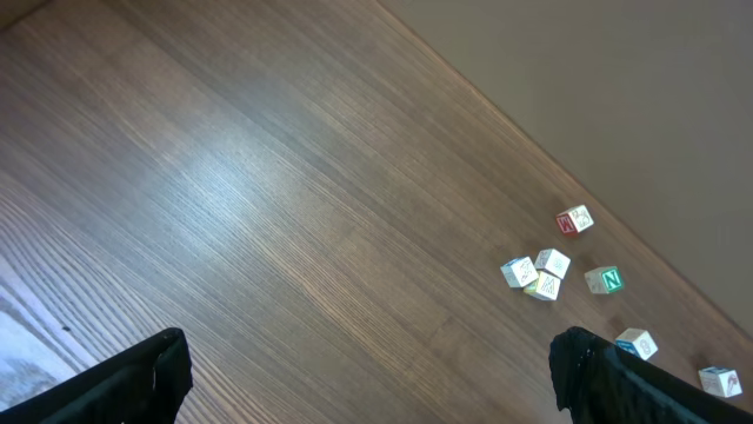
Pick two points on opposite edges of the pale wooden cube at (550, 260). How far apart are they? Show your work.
Actual size ≈ 3.9 cm
Endpoints: (538, 255), (566, 268)
Apparent size = √((566 - 538)² + (268 - 255)²) = 31 px
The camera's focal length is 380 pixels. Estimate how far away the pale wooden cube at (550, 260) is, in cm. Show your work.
Distance = focal length × actual size / apparent size = 380 × 3.9 / 31 = 47.8 cm
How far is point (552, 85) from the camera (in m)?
0.501
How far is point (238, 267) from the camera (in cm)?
44.8
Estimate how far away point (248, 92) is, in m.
0.499
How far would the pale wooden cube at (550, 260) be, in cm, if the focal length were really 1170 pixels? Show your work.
Distance = focal length × actual size / apparent size = 1170 × 3.9 / 31 = 147.2 cm
